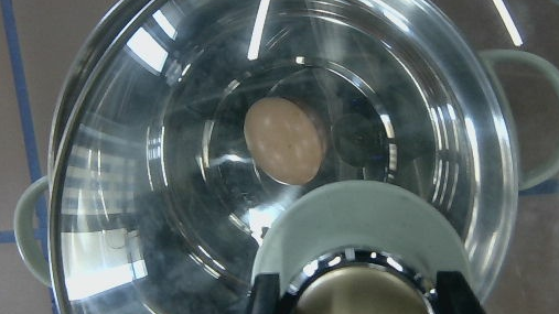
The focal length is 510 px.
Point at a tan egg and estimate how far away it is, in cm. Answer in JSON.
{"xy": [283, 138], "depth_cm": 30.0}
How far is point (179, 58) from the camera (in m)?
0.225
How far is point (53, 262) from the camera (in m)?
0.202
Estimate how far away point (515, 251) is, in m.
0.377
